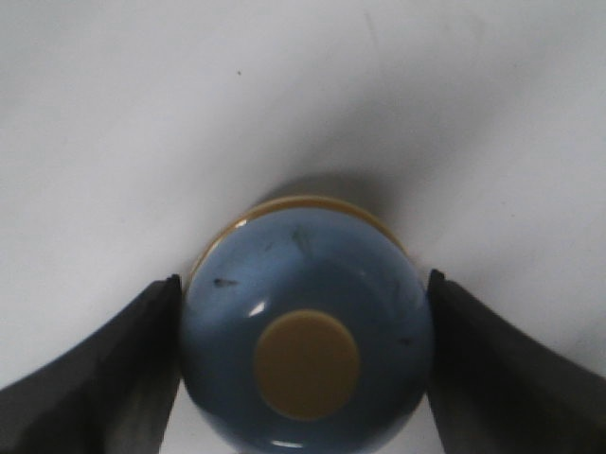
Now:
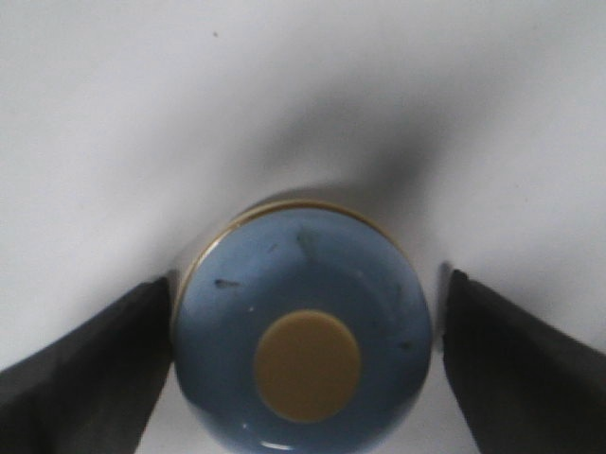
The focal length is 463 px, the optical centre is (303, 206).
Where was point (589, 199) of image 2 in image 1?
[555, 218]
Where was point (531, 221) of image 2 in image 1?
[505, 238]
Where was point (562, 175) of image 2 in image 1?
[531, 198]
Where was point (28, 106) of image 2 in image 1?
[71, 139]
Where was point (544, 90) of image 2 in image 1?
[514, 125]
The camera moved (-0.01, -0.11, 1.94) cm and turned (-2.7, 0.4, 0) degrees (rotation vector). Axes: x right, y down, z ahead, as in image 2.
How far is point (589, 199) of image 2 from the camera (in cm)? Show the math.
In image 1: (555, 218)
Lens distortion: small
With the camera's turn undone = (555, 218) rotated by (2.7, -0.4, 0) degrees = (551, 196)
Parallax in x = 551 − 589 = -38 px
Pixels from centre = 551 − 303 = 248 px
Depth = (focal length × move right − pixels from centre × move ahead) / parallax = (463 × (-0.01) − 248 × 1.94) / (-38) = (-4.63 − 481.12) / (-38) = -485.75 / (-38) = 12.8 cm
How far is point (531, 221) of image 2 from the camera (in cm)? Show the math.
In image 1: (505, 238)
Lens distortion: small
With the camera's turn undone = (505, 238) rotated by (2.7, -0.4, 0) degrees = (501, 216)
Parallax in x = 501 − 531 = -30 px
Pixels from centre = 501 − 303 = 198 px
Depth = (focal length × move right − pixels from centre × move ahead) / parallax = (463 × (-0.01) − 198 × 1.94) / (-30) = (-4.63 − 384.12) / (-30) = -388.75 / (-30) = 13.0 cm
